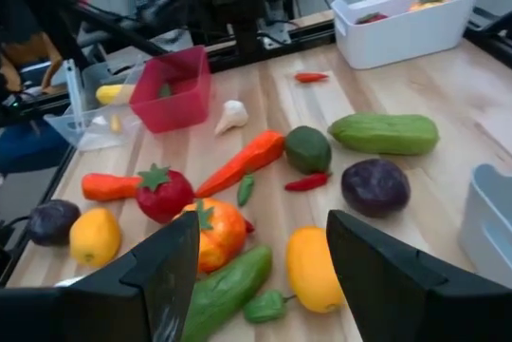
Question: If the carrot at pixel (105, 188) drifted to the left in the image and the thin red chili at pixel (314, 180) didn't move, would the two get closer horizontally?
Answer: no

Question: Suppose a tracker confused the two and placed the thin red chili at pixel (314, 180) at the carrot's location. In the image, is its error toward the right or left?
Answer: left

